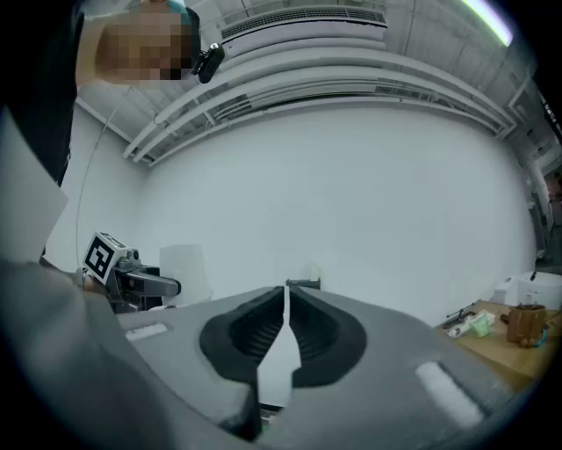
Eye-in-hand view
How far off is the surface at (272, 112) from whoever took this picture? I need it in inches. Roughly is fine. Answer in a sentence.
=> Relative to the camera, the surface at (272, 112) sits at a depth of 40in.
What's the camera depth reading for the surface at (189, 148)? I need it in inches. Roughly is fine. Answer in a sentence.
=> In this image, the depth of the surface at (189, 148) is roughly 50in.
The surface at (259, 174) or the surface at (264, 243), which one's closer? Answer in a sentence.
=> Comparing the surface at (264, 243) with the surface at (259, 174), the nearer to the camera is the surface at (264, 243).
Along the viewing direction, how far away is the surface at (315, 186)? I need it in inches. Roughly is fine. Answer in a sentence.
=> From where the picture was taken, the surface at (315, 186) is about 32in away.
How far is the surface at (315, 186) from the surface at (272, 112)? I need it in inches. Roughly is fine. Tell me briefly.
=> Straight-line distance, the surface at (315, 186) to the surface at (272, 112): 34in.
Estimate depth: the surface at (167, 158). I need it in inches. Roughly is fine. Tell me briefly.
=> The surface at (167, 158) appears at a camera distance of 54in.
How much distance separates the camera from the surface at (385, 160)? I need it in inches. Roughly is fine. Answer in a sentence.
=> As far as I can tell, the surface at (385, 160) is 30in from the camera.
